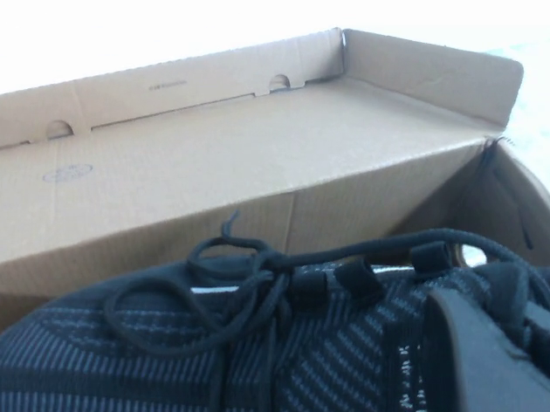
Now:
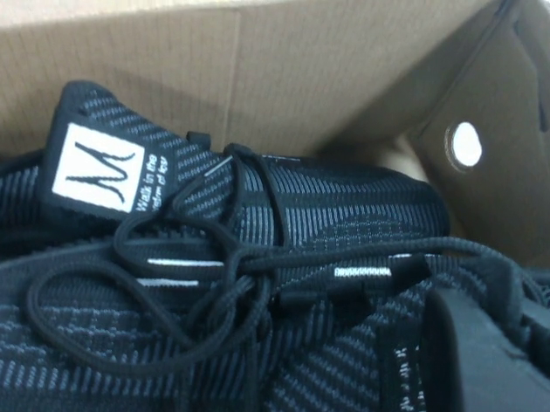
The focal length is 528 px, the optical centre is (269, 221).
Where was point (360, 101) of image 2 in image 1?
[384, 231]
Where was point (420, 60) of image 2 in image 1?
[426, 199]
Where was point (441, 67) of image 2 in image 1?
[443, 201]
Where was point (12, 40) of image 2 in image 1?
[146, 234]
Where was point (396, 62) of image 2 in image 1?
[408, 203]
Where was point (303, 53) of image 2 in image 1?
[338, 209]
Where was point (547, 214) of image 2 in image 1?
hidden
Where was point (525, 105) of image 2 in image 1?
[512, 229]
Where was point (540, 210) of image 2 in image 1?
hidden
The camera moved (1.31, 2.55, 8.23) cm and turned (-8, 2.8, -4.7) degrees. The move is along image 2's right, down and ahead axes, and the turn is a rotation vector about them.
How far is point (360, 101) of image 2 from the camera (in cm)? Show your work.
Match in image 1: (384, 231)
Lens distortion: small
With the camera's turn undone = (384, 231) rotated by (8, -2.8, 4.7) degrees = (360, 166)
Shift in y = 166 − 101 = 65 px
Pixels from centre = 166 − 221 = -55 px
Depth = (focal length × move down − pixels from centre × move ahead) / shift = (528 × 2.55 − (-55) × 8.23) / 65 = (1346.4 − (-452.65)) / 65 = 1799.05 / 65 = 27.7 cm
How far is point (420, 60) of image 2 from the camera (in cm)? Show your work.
Match in image 1: (426, 199)
Lens distortion: small
With the camera's turn undone = (426, 199) rotated by (8, -2.8, 4.7) degrees = (405, 137)
Shift in y = 137 − 60 = 77 px
Pixels from centre = 137 − 221 = -84 px
Depth = (focal length × move down − pixels from centre × move ahead) / shift = (528 × 2.55 − (-84) × 8.23) / 77 = (1346.4 − (-691.32)) / 77 = 2037.72 / 77 = 26.5 cm
